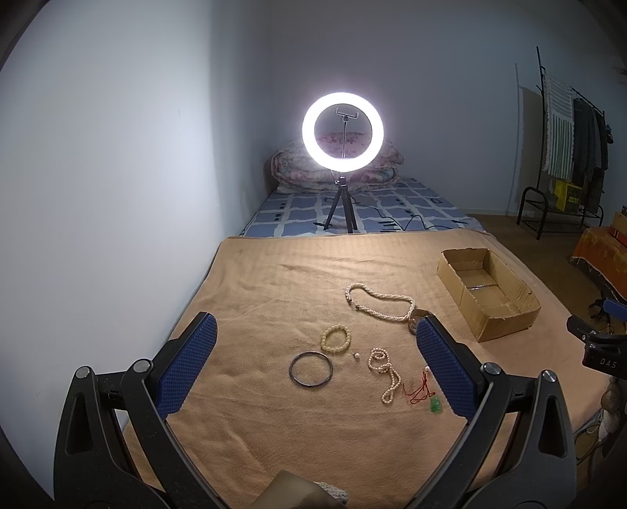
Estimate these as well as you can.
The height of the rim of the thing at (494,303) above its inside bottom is 5.8 cm.
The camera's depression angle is 29°.
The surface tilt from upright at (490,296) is 90°.
